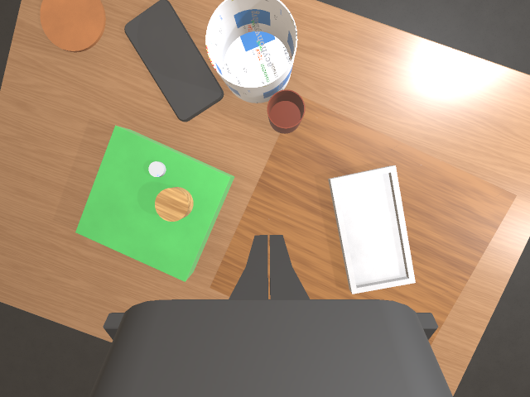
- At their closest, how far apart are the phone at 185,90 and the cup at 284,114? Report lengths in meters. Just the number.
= 0.07
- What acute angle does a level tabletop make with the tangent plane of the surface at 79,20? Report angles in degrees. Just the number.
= 0
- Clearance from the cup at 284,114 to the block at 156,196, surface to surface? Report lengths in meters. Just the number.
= 0.09
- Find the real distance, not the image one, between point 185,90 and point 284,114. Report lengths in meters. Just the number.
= 0.14
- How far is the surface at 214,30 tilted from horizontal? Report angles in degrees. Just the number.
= 88
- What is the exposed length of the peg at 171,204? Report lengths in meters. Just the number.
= 0.02
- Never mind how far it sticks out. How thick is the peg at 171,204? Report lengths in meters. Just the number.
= 0.04
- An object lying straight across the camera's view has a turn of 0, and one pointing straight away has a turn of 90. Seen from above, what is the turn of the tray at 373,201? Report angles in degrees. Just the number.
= 78
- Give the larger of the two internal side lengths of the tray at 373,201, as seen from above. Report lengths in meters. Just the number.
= 0.15
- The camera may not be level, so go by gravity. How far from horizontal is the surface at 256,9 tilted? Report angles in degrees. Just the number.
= 88
